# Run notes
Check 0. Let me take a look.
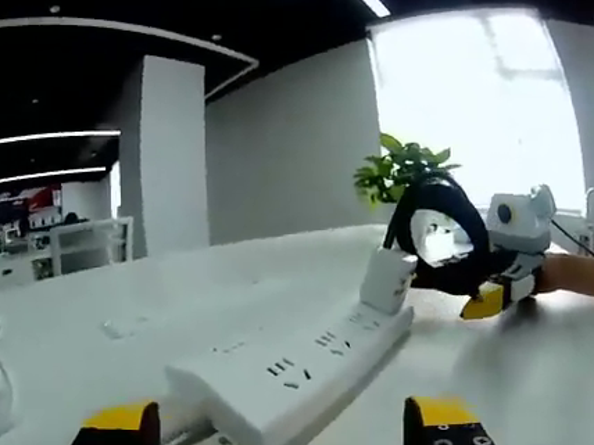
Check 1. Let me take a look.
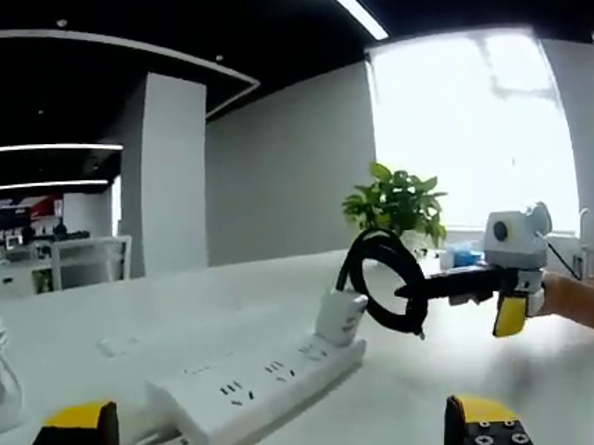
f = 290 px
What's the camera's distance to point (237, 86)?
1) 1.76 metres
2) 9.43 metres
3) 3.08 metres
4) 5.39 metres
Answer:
3
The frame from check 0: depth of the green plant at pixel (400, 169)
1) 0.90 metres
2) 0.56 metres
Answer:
1
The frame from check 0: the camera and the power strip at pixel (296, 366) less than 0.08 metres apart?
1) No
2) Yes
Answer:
1
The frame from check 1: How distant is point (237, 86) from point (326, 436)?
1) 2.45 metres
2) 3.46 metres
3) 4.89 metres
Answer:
2
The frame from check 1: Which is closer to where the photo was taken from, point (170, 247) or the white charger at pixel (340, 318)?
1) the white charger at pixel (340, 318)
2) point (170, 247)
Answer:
1
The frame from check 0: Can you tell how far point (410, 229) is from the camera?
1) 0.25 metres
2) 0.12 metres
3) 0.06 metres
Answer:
1
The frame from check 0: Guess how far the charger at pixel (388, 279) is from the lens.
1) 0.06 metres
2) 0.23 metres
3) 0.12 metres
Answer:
2
